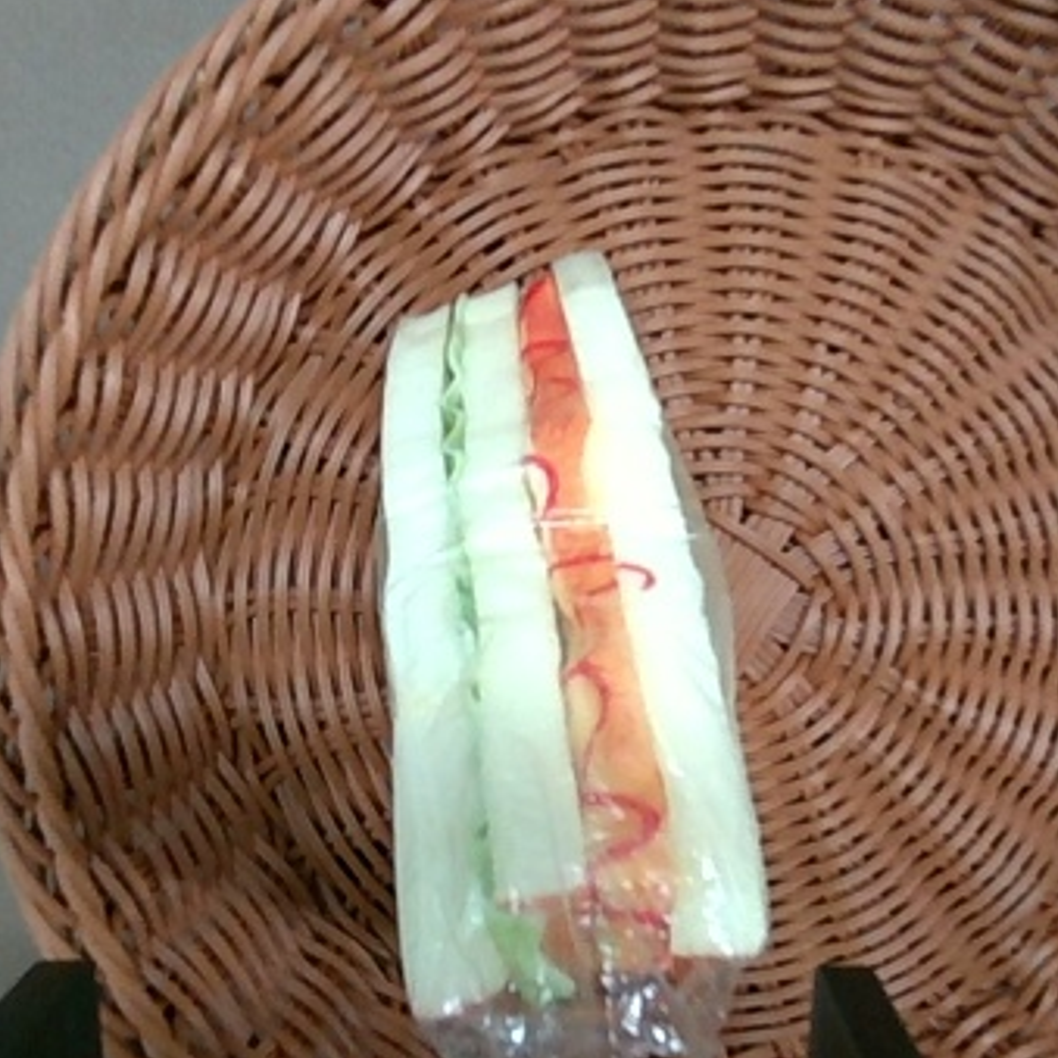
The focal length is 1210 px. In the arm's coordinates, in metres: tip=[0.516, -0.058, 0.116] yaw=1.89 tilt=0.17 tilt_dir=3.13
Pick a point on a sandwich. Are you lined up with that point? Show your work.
Sandwich: at (557, 672)
Going straight down, the gripper lands at: (464, 984)
Gap right in the image ≈ 0.014 m
Gap up in the image ≈ 0.041 m
Image right, in the arm's axes = (cos(yaw), sin(yaw)) = (cos(1.89), sin(1.89)) = (-0.314, 0.949)
Image up, in the arm's axes = (-sin(yaw), cos(yaw)) = (-0.949, -0.314)
Move = gap right × image right + gap up × image up = 0.014 × (-0.314, 0.949) + 0.041 × (-0.949, -0.314) = (-0.043, 0.000) m
Target = tip + move = (0.516, -0.058) + (-0.043, 0.000) = (0.473, -0.058) m
Distance to move = √((-0.043)² + 0.000²) = 0.043 m
Lined up (within 0.02 m)? 0.043 ≥ 0.02, so no
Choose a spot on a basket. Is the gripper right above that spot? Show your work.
Basket: at (1050, 454)
Going straight down, the gripper lands at: (464, 984)
Gap right in the image ≈ 0.129 m
Gap up in the image ≈ 0.081 m
Image right, in the arm's axes = (cos(yaw), sin(yaw)) = (cos(1.89), sin(1.89)) = (-0.314, 0.949)
Image up, in the arm's axes = (-sin(yaw), cos(yaw)) = (-0.949, -0.314)
Move = gap right × image right + gap up × image up = 0.129 × (-0.314, 0.949) + 0.081 × (-0.949, -0.314) = (-0.117, 0.097) m
Target = tip + move = (0.516, -0.058) + (-0.117, 0.097) = (0.399, 0.039) m
Distance to move = √((-0.117)² + 0.097²) = 0.152 m
Lined up (within 0.02 m)? 0.152 ≥ 0.02, so no
